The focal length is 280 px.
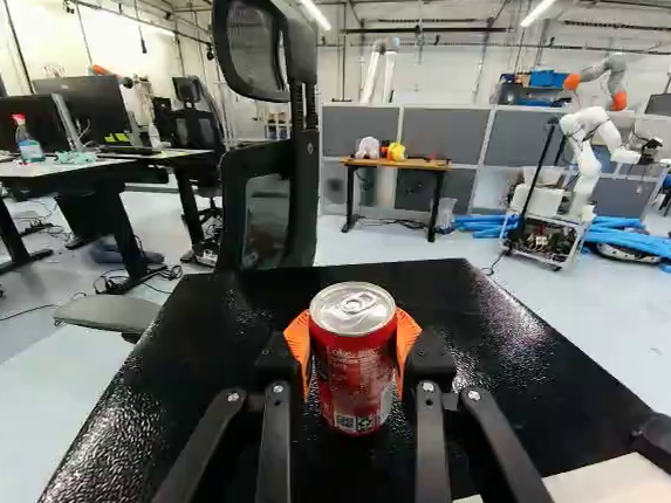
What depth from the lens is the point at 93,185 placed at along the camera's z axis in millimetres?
1530

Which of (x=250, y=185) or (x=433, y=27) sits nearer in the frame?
(x=250, y=185)

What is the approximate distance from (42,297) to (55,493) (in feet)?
7.686

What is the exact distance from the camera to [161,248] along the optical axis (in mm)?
2531

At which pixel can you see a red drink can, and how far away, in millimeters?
(354,360), 159 millimeters

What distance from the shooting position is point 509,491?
78 millimetres

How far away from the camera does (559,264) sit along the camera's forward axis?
7.093 feet

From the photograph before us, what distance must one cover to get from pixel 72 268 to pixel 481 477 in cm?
288.7

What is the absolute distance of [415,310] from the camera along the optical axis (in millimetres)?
347

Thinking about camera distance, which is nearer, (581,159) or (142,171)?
(142,171)

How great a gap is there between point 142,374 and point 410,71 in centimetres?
723.7

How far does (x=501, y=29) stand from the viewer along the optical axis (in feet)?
18.729

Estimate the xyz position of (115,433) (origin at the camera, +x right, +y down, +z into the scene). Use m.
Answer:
(-0.164, 0.136, 0.204)

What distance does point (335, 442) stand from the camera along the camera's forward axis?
19.7 centimetres

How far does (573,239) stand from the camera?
211.3 cm

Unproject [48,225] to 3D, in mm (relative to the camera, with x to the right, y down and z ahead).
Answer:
(-2842, -254, 2904)

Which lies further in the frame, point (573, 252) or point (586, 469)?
point (573, 252)

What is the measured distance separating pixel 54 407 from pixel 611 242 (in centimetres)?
395.5
